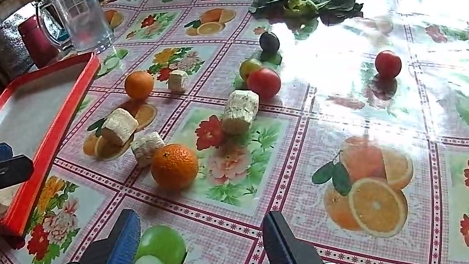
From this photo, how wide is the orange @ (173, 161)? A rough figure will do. 4 cm
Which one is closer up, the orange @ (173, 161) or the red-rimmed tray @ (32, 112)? the orange
